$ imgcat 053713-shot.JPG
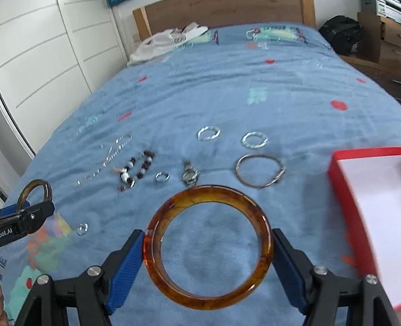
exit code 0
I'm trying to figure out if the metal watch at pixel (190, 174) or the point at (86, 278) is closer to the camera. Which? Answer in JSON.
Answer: {"result": "point at (86, 278)"}
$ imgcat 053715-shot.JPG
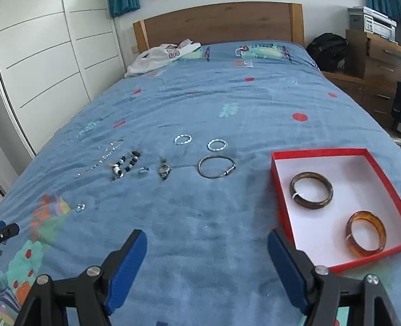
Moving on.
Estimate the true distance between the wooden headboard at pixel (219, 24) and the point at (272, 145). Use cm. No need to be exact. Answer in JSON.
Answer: {"result_cm": 156}
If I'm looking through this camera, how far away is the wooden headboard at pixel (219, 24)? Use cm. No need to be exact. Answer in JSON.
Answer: {"result_cm": 140}
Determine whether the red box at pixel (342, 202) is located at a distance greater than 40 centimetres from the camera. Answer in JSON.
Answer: {"result": false}
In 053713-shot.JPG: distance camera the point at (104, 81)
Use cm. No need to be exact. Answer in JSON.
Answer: {"result_cm": 148}
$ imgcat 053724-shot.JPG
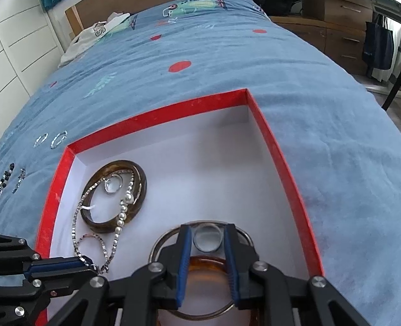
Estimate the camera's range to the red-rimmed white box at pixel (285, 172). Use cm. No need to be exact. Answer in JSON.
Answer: {"result_cm": 11}
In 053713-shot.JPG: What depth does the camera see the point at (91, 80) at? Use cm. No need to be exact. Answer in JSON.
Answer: {"result_cm": 131}
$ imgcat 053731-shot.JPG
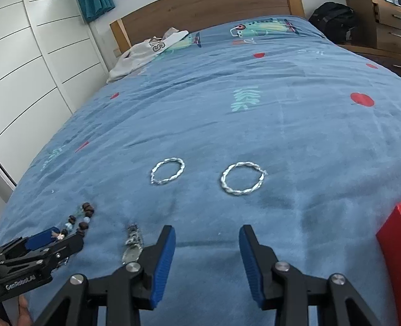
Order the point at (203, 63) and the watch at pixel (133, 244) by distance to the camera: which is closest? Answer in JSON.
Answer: {"result": "watch at pixel (133, 244)"}
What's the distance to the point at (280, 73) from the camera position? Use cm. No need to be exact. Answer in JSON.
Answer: {"result_cm": 36}
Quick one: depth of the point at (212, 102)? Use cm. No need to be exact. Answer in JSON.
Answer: {"result_cm": 32}
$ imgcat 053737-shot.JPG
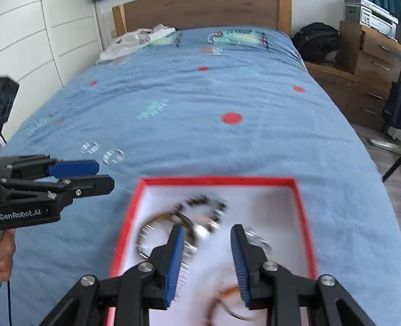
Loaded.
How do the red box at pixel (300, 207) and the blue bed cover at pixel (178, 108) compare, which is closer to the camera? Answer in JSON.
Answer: {"result": "red box"}
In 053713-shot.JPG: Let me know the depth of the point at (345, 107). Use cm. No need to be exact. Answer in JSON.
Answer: {"result_cm": 34}
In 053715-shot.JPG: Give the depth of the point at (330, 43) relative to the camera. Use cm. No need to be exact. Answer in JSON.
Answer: {"result_cm": 109}
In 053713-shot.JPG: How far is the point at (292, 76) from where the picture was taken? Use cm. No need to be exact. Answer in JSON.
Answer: {"result_cm": 51}
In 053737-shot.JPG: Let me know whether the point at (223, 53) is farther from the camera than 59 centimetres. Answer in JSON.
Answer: {"result": true}
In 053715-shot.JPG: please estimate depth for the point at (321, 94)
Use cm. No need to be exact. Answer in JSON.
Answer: {"result_cm": 60}
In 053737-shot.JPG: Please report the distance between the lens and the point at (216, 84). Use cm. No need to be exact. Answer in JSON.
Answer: {"result_cm": 55}
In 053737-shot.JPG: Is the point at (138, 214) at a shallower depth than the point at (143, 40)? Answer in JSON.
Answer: {"result": true}
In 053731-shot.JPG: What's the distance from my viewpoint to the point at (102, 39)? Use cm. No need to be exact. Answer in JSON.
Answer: {"result_cm": 144}
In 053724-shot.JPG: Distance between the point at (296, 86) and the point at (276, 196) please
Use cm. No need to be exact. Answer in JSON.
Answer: {"result_cm": 17}
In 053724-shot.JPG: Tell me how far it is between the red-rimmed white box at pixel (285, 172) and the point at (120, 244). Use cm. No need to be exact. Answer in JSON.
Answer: {"result_cm": 13}
